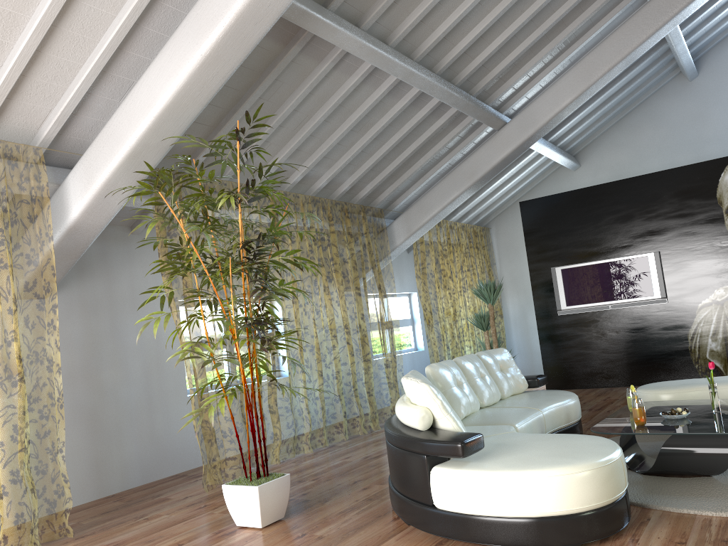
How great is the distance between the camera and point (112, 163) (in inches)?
161

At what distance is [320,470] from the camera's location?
17.0ft

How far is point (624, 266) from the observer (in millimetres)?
7927

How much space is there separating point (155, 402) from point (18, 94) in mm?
2897

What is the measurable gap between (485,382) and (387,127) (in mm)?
2917

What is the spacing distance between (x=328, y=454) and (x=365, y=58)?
11.5 ft

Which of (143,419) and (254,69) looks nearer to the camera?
(254,69)

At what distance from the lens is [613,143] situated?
966 cm

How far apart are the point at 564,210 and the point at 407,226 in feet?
7.21

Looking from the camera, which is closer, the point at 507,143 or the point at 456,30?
the point at 456,30

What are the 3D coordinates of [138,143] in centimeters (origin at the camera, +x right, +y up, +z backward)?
(-143, 82, -401)

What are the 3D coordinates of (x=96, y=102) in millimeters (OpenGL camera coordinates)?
(-1834, 1167, -4320)

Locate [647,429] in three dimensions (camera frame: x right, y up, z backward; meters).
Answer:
(1.70, -0.94, -3.77)

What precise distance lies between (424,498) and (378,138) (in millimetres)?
4233

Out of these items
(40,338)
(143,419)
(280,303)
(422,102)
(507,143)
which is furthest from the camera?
(40,338)

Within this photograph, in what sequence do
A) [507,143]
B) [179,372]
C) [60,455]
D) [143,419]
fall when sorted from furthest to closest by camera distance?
1. [60,455]
2. [507,143]
3. [179,372]
4. [143,419]

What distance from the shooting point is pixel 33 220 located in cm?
876

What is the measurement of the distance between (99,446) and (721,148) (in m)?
8.67

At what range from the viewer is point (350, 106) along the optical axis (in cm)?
586

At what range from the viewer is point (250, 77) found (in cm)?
486

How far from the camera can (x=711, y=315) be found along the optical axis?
7.44m

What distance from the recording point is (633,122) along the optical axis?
950 centimetres

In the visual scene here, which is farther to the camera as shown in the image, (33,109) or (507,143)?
(507,143)
